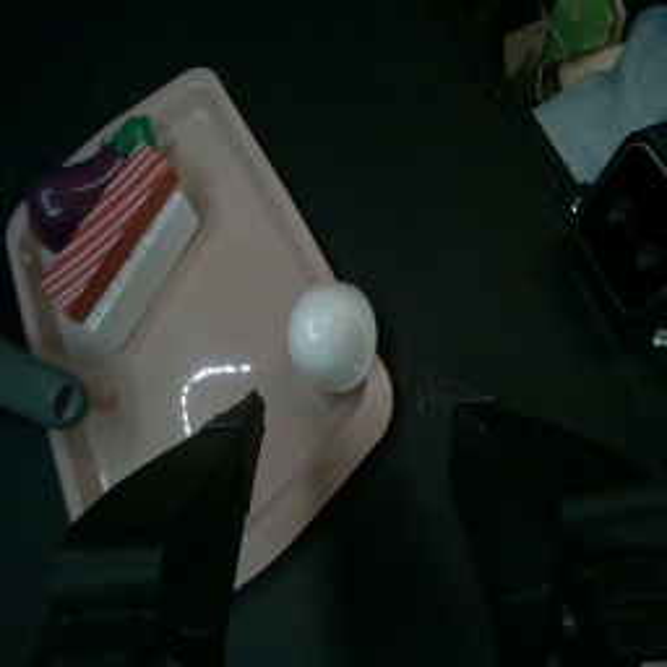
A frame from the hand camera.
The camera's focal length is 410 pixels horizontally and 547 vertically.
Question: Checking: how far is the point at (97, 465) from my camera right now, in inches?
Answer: 8.0 in

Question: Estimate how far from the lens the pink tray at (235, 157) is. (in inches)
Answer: 9.3 in

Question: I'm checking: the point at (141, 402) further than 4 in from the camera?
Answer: yes

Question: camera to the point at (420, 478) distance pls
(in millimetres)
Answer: 182 mm

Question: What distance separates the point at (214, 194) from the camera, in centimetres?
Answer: 23.1 cm

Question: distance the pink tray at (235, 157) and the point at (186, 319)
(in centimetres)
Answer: 7.6 cm

